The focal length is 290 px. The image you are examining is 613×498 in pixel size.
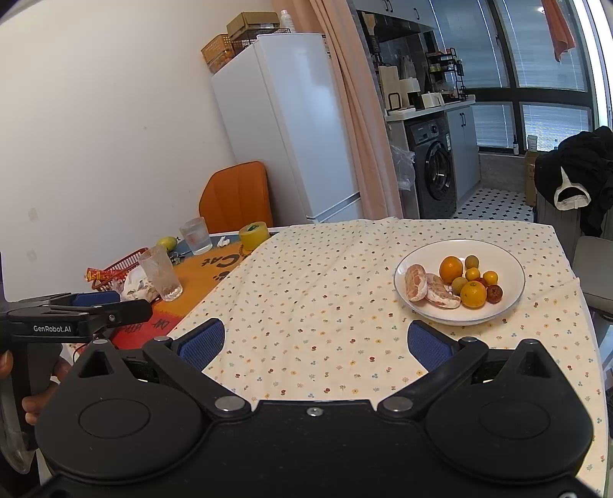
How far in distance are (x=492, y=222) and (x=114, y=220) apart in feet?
4.905

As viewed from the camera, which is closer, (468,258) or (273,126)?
(468,258)

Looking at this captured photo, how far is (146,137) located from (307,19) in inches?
40.05

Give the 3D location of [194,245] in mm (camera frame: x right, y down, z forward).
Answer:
(-379, -24, 843)

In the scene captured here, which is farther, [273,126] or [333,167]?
[333,167]

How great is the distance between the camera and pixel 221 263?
743mm

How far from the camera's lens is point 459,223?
0.586m

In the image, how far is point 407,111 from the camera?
5.098ft

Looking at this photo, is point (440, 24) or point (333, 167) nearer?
point (333, 167)

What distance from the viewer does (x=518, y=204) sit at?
79.00 inches

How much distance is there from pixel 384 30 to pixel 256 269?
6.506ft

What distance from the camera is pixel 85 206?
3.348 feet

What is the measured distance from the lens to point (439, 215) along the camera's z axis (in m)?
1.991

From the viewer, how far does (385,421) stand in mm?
51

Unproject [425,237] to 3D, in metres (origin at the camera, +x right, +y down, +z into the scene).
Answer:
(0.236, -0.033, 0.577)

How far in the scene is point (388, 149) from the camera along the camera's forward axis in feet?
4.535

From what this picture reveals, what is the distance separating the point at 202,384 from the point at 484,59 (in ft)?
10.068

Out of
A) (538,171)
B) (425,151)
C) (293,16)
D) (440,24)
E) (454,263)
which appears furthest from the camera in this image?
(440,24)

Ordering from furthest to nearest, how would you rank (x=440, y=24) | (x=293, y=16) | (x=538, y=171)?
(x=440, y=24)
(x=293, y=16)
(x=538, y=171)

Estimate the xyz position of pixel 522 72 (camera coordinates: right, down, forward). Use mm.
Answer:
(1851, -1615, 1646)

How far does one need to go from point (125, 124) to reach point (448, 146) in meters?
2.142

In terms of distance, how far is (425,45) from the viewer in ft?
7.101

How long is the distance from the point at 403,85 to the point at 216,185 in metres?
1.540
